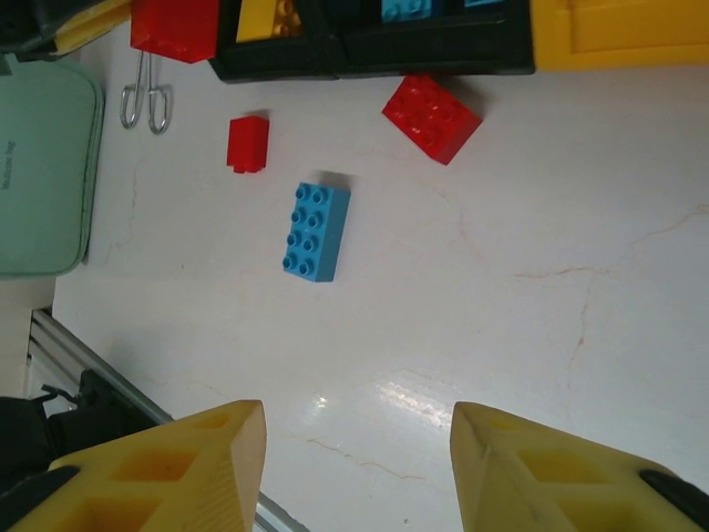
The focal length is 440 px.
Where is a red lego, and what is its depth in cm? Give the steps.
Location: (439, 124)
Edge pixels: (396, 90), (462, 143)
Size in the image = sqrt((462 - 396)^2 + (143 - 90)^2) = 85 px
Real size: about 5.0 cm
Distance = focal length * real size / size in the image = 440 * 5.0 / 85 = 25.9 cm
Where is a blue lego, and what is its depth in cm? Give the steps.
Location: (318, 215)
Edge pixels: (306, 278), (324, 186)
Size in the image = sqrt((324 - 306)^2 + (278 - 186)^2) = 94 px
Real size: about 6.2 cm
Distance = focal length * real size / size in the image = 440 * 6.2 / 94 = 29.0 cm
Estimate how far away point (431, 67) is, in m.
0.226
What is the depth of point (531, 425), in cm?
7.9
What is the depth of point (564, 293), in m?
0.214
